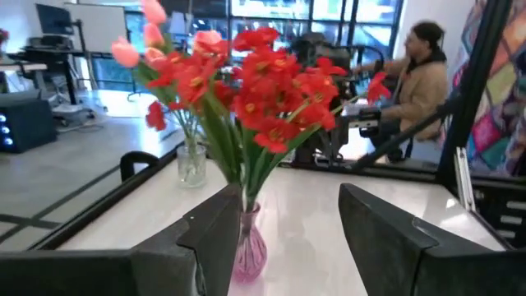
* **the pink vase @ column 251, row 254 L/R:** Left.
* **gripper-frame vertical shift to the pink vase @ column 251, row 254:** Down by 188 millimeters.
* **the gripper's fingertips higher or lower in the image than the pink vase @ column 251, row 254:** Higher.
